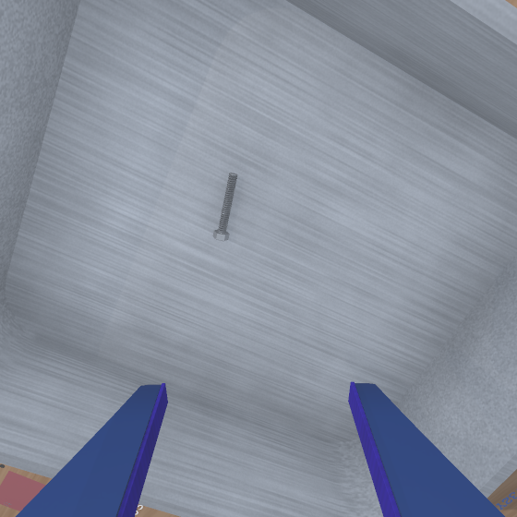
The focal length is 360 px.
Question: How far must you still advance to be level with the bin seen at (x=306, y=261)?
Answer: 91 mm

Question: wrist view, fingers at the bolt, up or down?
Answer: up

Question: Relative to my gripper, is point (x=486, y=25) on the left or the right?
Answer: right

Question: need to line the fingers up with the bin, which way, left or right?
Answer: right

